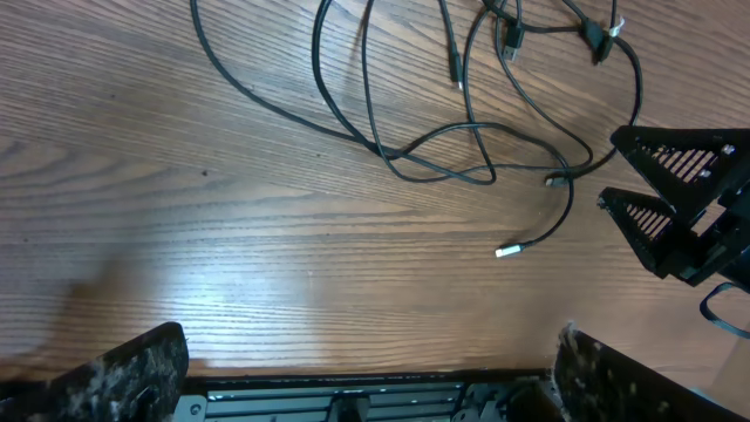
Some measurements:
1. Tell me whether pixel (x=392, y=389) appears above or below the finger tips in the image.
below
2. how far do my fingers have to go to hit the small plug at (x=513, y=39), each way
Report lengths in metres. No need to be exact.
right: 0.13 m, up: 0.06 m, forward: 0.31 m
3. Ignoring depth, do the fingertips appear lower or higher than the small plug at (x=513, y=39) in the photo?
lower
